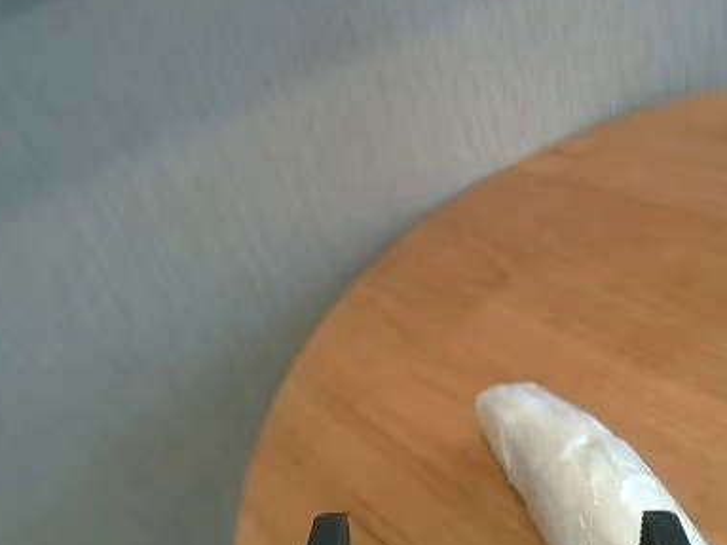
3D distance between the surface at (86, 95) and the sandbag at (579, 485)	35 cm.
the surface at (707, 283) observed depth	38 cm.
the sandbag at (579, 485) z-depth	25 cm.
farther of the surface at (600, 40) and the surface at (564, 318)	The surface at (600, 40).
estimated 3D distance, the surface at (707, 283) to the surface at (600, 40)	24 cm.
d(the surface at (564, 318), the surface at (492, 240))	10 cm.
